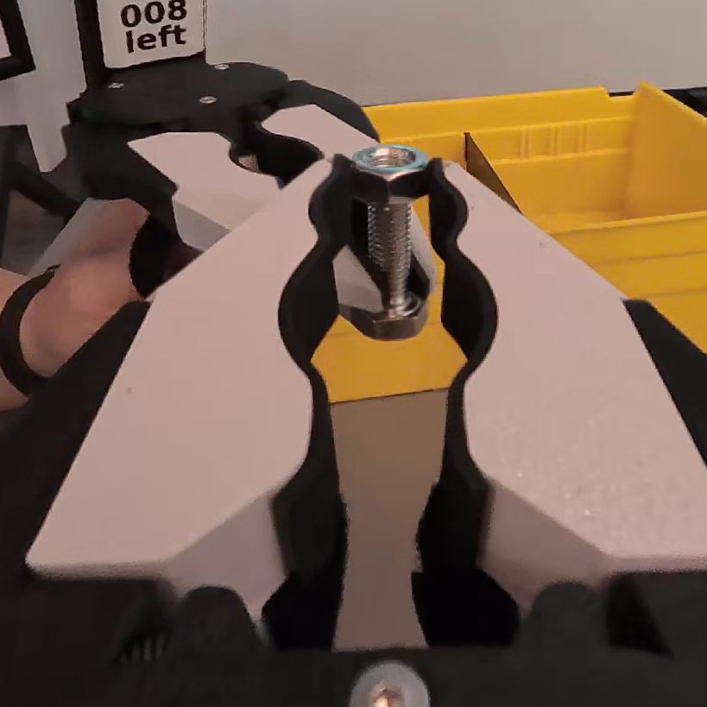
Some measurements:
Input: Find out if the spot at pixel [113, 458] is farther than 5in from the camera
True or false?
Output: false
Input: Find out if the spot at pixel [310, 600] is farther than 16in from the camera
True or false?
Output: false
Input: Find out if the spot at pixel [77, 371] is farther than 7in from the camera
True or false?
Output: false
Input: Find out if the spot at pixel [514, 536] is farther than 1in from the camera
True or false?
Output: true
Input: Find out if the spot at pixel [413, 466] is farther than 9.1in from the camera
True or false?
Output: true
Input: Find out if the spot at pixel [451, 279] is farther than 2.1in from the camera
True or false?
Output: true
